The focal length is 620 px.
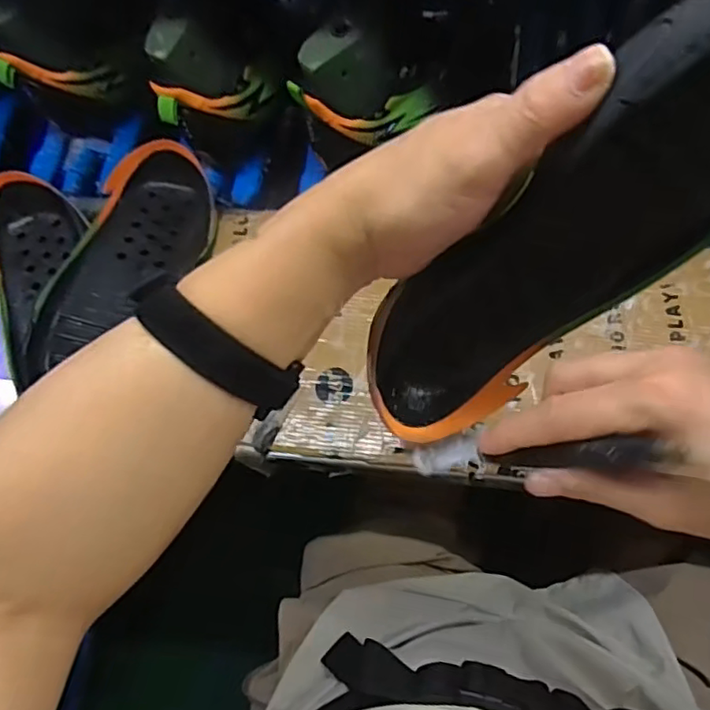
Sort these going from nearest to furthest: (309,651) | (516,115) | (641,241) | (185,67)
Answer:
(516,115) → (641,241) → (309,651) → (185,67)

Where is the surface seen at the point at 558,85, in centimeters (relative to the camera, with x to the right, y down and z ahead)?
(7.6, -9.7, 23.2)

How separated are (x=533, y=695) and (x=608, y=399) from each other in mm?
217

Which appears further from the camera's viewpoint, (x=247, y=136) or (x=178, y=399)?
(x=247, y=136)

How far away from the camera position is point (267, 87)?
0.646 m

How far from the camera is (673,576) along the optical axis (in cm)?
54.0

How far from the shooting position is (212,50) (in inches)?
23.07

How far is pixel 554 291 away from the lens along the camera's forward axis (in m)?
0.321

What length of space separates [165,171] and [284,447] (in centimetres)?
27.6

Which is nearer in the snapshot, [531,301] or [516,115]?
[516,115]

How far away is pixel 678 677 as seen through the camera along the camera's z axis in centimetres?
45.2

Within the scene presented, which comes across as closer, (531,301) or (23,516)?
(23,516)

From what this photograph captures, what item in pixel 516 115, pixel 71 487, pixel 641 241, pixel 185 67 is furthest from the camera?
pixel 185 67

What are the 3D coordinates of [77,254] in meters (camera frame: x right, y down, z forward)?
(-0.224, -0.077, 0.566)

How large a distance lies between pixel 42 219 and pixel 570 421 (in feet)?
1.745

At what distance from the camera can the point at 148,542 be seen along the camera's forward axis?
0.956ft

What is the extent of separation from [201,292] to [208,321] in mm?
13

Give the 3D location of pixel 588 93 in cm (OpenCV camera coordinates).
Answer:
(8.6, -9.4, 23.0)

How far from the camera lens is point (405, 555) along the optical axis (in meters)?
0.602

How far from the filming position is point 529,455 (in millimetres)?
273

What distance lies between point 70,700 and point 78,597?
966 millimetres

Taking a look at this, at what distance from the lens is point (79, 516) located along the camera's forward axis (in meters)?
0.267

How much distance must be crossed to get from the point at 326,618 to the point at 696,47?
19.08 inches
